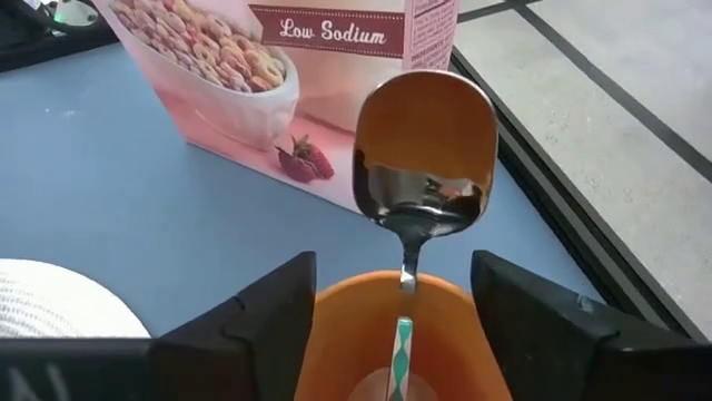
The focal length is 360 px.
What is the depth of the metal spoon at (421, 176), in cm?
11.5
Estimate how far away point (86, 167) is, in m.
0.284
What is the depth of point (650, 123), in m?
1.315
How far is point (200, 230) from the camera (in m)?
0.249
